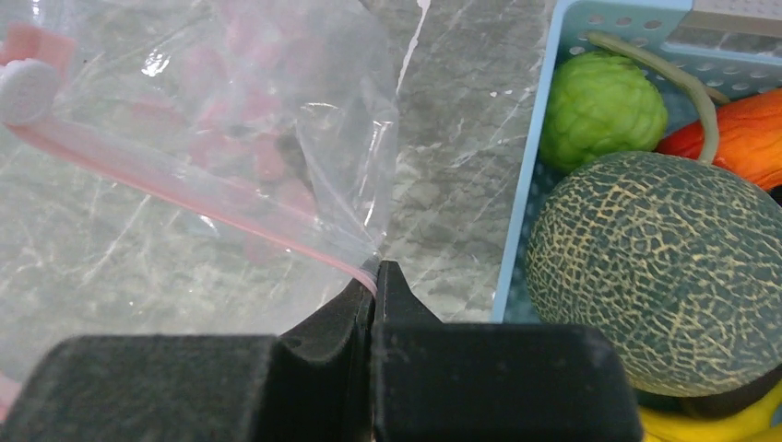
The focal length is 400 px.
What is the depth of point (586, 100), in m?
0.213
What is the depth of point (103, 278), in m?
0.324
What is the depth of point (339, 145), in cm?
30.3
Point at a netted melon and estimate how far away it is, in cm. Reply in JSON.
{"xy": [656, 250], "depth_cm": 15.4}
